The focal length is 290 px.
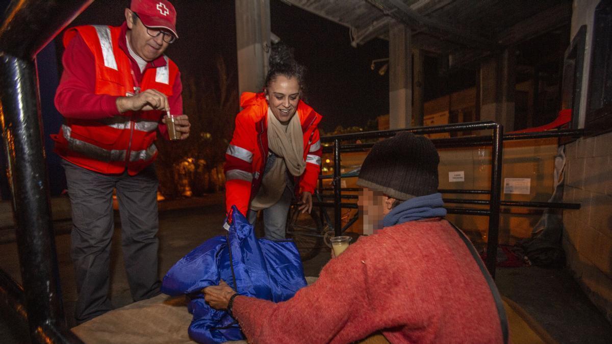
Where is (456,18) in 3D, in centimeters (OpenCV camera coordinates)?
(402, -410, 776)

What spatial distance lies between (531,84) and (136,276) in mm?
12594

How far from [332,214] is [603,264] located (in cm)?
334

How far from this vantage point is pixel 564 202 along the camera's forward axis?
297cm

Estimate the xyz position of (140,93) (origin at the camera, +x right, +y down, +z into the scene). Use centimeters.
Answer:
(-97, -46, 171)

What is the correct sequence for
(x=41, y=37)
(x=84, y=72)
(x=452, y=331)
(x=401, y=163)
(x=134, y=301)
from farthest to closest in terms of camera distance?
(x=134, y=301)
(x=84, y=72)
(x=401, y=163)
(x=452, y=331)
(x=41, y=37)

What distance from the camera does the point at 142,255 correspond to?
2.28m

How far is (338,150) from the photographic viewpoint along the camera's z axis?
111 inches

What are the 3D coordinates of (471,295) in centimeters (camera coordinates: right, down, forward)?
(52, 39, 92)

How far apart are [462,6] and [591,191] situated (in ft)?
20.8

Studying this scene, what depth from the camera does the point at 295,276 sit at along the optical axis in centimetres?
183

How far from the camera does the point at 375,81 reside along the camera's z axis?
79.5 ft

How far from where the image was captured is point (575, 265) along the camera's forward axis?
2.83 meters

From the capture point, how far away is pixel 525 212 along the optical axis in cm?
388

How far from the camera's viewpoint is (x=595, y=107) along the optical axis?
2.75 m

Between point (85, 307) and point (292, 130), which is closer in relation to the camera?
point (85, 307)

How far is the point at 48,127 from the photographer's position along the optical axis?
5684mm

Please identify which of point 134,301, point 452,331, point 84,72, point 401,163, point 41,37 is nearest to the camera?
point 41,37

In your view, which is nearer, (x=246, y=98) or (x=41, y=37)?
(x=41, y=37)

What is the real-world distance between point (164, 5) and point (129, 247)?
180cm

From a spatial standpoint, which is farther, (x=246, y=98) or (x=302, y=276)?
(x=246, y=98)

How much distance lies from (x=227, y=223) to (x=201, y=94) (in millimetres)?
10705

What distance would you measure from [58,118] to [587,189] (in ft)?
27.2
